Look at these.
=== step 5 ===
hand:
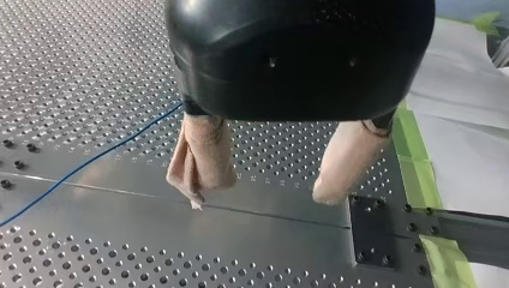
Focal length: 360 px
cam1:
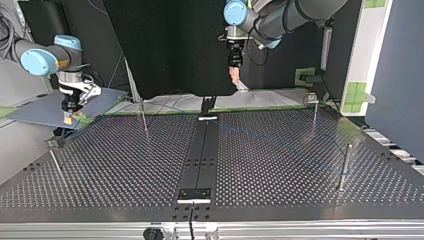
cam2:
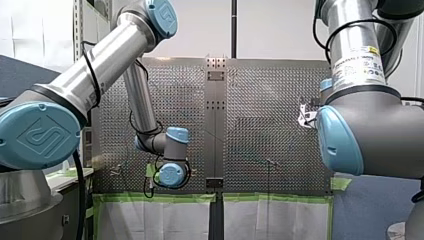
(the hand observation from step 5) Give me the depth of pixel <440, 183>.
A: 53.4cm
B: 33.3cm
A
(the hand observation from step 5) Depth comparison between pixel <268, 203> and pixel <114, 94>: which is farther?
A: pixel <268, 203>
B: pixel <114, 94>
B
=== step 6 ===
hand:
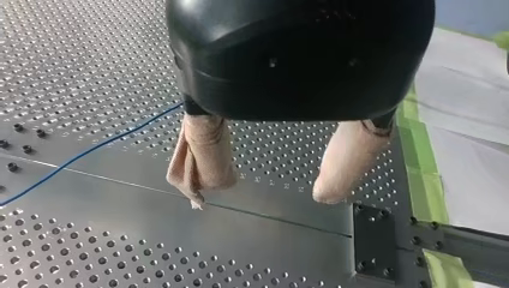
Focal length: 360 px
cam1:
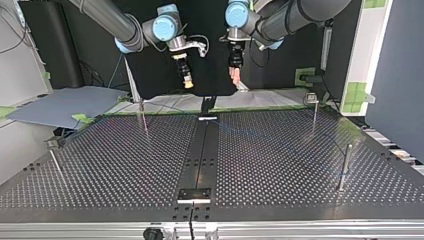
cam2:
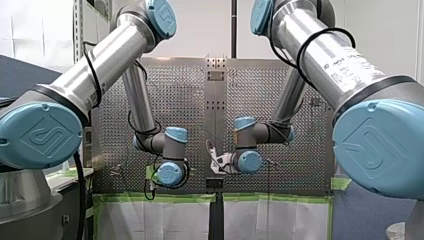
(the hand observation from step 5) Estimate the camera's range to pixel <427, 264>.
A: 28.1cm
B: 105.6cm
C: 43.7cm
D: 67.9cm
C
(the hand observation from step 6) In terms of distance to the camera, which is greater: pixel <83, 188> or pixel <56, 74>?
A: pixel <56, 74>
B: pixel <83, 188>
A
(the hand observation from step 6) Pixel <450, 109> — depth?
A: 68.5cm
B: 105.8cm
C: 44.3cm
A
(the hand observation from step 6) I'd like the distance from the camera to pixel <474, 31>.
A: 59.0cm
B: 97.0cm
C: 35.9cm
B
